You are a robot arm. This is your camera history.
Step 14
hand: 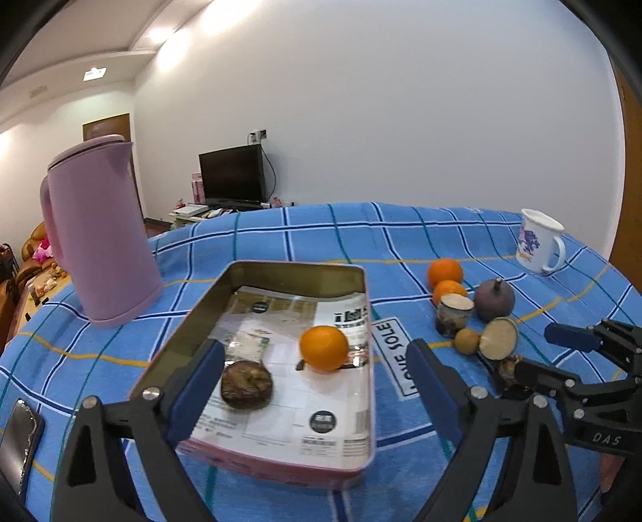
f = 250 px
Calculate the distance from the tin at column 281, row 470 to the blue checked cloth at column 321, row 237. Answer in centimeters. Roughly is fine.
31 centimetres.
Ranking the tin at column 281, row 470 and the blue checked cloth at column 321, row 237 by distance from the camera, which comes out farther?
The blue checked cloth.
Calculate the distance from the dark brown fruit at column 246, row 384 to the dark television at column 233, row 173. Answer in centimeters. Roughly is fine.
190 centimetres.
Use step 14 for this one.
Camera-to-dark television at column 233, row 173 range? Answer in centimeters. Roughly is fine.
173 centimetres.
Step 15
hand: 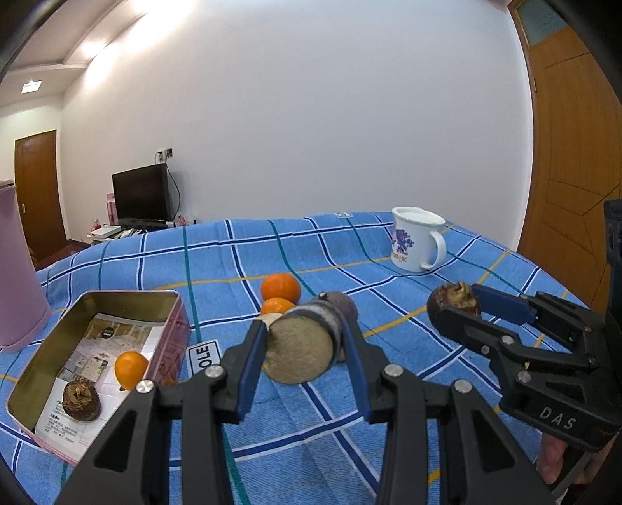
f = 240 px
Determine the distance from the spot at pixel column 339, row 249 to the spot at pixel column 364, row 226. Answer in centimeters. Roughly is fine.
8 centimetres.
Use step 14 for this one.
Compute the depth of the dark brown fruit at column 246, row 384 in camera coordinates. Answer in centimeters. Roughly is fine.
15 centimetres.
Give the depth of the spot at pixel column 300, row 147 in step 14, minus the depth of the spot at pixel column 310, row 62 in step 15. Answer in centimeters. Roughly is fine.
50 centimetres.
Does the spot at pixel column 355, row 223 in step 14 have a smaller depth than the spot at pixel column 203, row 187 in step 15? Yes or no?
Yes.
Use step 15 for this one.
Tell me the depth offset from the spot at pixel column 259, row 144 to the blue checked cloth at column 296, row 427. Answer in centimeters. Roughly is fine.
-114 centimetres.
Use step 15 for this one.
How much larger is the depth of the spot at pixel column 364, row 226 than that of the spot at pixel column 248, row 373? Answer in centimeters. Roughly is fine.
38 centimetres.
